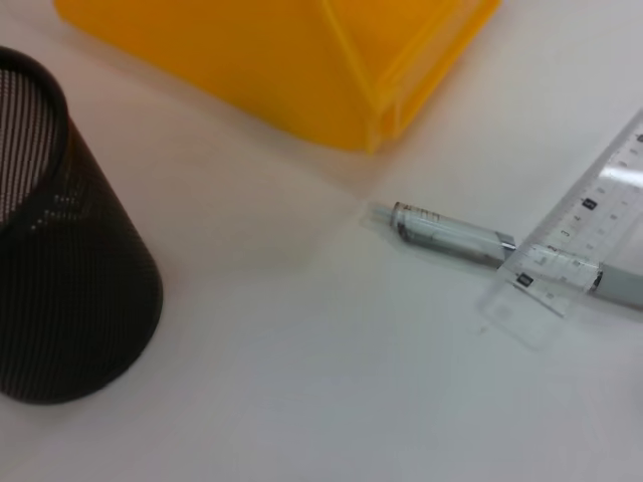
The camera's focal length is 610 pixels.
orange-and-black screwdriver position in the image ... No orange-and-black screwdriver in view.
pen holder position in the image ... x=62, y=257
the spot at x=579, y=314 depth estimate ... 24.1cm.
